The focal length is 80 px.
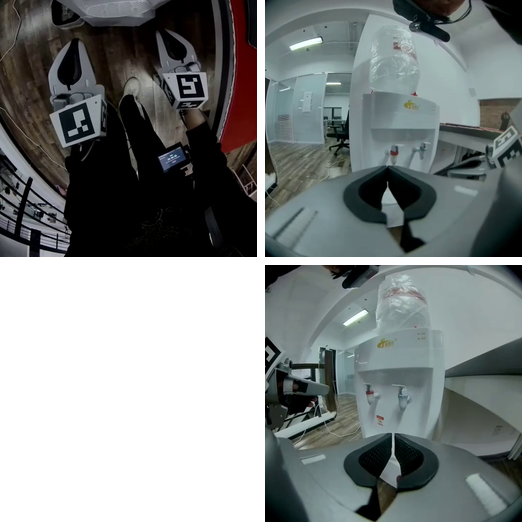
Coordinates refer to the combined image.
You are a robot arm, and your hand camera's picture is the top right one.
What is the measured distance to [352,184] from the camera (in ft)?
0.17

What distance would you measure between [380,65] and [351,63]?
9.484ft

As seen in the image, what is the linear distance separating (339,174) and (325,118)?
4962 millimetres

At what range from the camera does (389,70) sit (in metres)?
0.24

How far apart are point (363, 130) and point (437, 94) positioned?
839 millimetres

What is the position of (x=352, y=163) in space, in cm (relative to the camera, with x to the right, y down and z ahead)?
(-28.2, 24.5, 44.8)

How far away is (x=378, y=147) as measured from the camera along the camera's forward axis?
23.6cm

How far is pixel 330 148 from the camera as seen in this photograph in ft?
4.69

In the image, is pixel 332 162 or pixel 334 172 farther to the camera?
pixel 332 162

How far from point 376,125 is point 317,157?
1.75 metres

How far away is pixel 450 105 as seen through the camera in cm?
77.6

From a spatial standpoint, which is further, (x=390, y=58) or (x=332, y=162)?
(x=332, y=162)

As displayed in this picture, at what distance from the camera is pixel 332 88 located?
3.44 m

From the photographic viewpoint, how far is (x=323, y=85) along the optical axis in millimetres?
1612

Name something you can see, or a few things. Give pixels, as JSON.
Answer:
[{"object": "clear plastic bottle", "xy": [393, 54]}]

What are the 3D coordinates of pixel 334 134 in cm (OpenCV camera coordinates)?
(-124.4, 12.5, 130.3)

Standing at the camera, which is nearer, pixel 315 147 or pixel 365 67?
pixel 365 67

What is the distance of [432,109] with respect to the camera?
25.8cm
